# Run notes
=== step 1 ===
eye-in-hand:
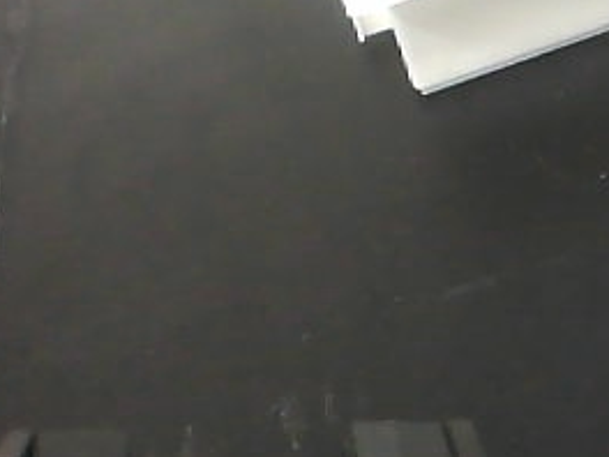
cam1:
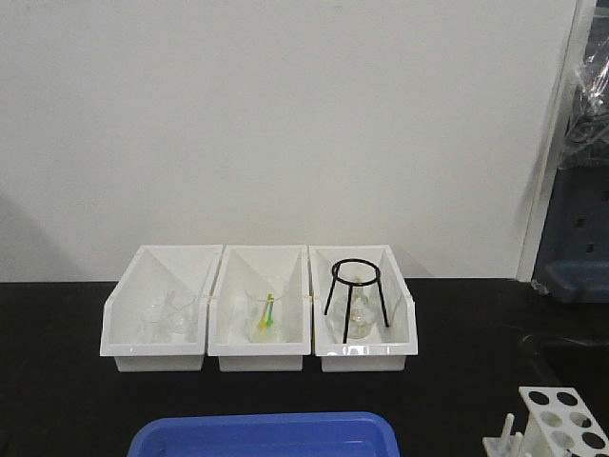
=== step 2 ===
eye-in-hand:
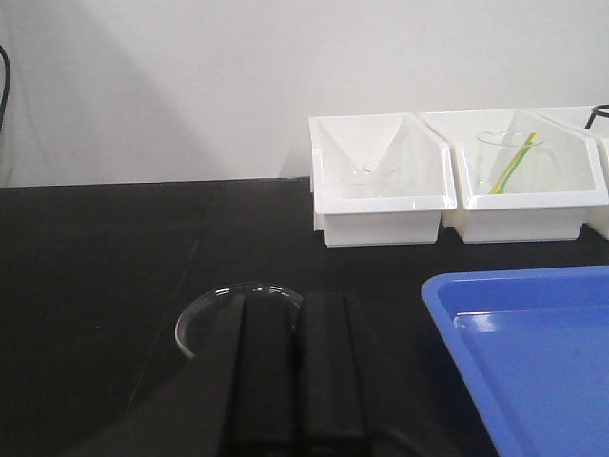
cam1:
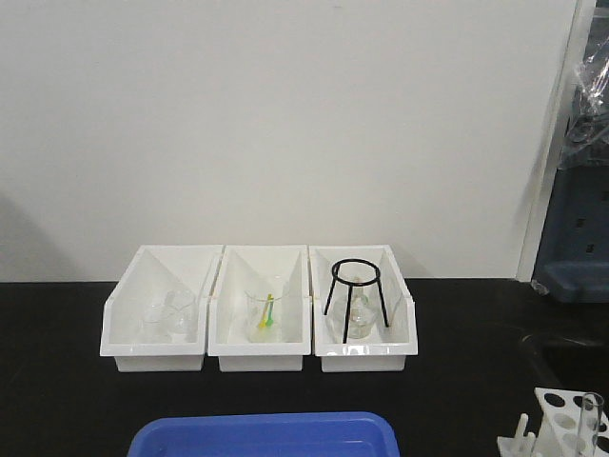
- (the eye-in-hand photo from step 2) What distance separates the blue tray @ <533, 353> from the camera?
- Depth: 37cm.
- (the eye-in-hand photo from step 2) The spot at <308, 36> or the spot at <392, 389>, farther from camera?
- My answer is the spot at <308, 36>.
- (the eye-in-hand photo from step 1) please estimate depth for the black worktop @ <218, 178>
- Approximately 38cm.
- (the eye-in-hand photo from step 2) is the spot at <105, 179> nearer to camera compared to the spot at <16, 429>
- no
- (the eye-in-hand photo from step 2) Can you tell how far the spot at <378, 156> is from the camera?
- Roughly 71cm from the viewpoint.
